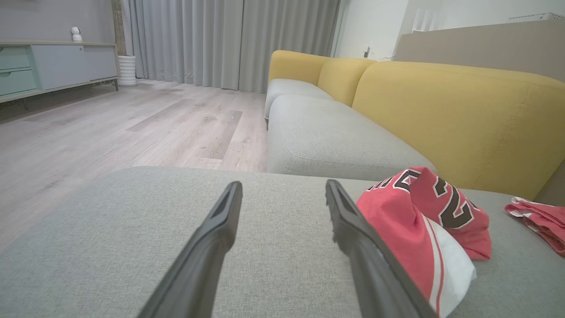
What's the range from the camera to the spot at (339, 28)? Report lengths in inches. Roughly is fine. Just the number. 121
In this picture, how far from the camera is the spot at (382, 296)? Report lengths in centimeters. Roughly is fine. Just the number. 5
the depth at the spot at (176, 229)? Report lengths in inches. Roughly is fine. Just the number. 11
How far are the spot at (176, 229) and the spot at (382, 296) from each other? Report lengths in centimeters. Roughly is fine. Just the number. 28
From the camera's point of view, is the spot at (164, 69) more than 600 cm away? no
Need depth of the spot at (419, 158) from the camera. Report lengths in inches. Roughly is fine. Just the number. 30
